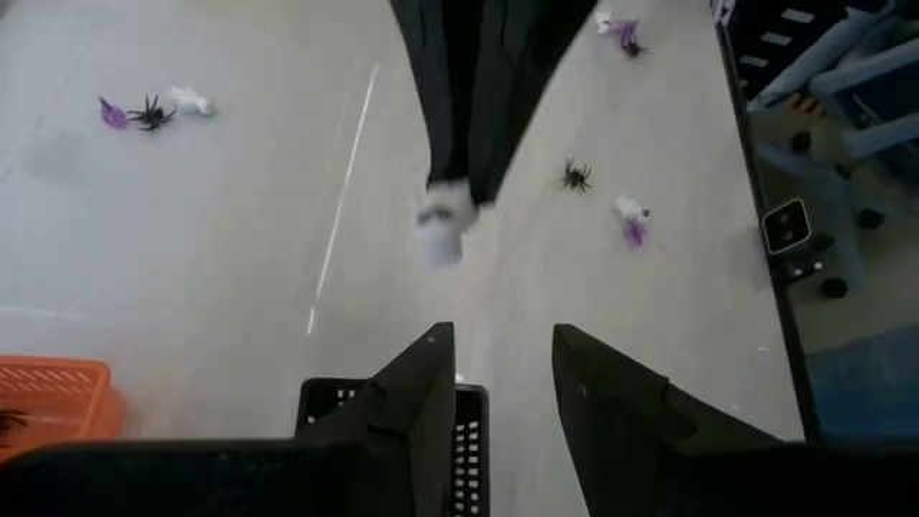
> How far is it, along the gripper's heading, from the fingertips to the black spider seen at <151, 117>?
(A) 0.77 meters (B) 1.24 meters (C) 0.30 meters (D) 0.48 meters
(C) 0.30 meters
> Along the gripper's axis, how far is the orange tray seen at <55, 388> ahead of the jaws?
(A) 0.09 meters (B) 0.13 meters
(B) 0.13 meters
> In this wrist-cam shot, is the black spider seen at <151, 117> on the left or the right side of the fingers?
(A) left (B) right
(A) left
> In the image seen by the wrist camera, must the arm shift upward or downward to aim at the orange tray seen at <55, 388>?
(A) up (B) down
(B) down
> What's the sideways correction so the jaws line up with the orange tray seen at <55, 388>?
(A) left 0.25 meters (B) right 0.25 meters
(A) left 0.25 meters
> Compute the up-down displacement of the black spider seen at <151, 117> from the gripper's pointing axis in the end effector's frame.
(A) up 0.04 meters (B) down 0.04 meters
(A) up 0.04 meters
